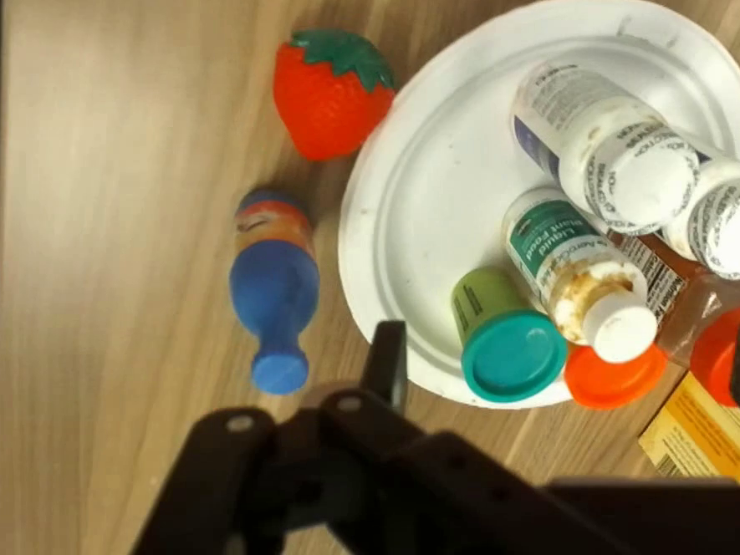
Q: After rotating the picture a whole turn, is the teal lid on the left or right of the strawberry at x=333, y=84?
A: right
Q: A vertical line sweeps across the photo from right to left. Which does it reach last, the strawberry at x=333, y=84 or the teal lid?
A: the strawberry
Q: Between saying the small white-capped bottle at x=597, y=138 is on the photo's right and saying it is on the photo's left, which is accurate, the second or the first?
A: the first
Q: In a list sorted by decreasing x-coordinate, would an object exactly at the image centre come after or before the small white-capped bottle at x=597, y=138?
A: after
